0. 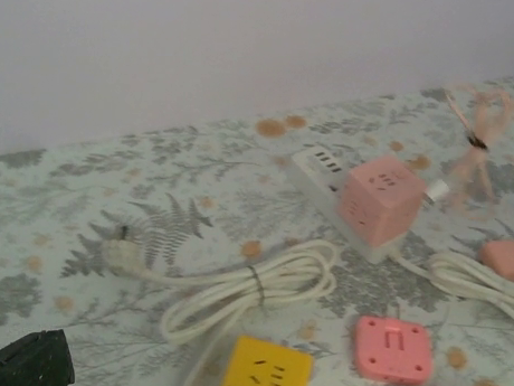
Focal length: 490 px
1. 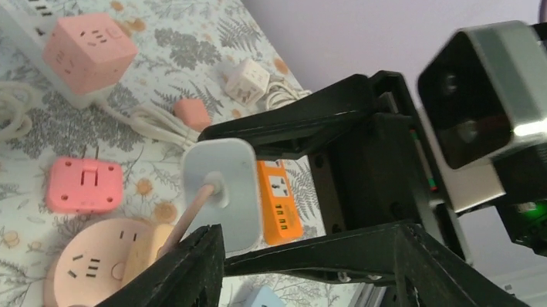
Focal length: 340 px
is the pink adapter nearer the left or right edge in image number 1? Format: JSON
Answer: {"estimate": "left"}
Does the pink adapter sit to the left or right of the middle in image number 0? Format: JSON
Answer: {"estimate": "right"}
